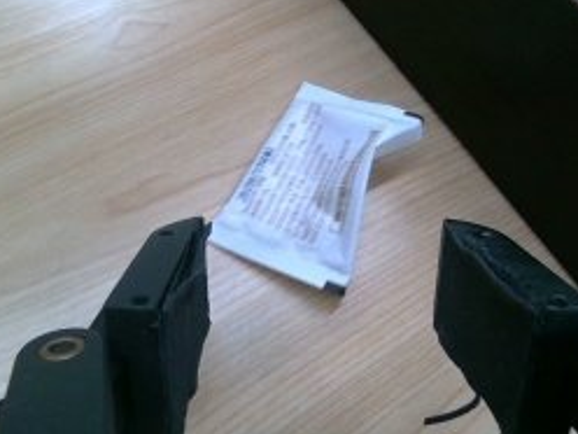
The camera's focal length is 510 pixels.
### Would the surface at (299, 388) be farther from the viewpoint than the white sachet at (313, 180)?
No.

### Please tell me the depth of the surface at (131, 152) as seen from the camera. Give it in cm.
16.1

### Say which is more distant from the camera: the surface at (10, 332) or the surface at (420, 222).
surface at (420, 222)

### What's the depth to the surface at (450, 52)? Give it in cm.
16.9

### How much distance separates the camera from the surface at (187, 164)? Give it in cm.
16.3

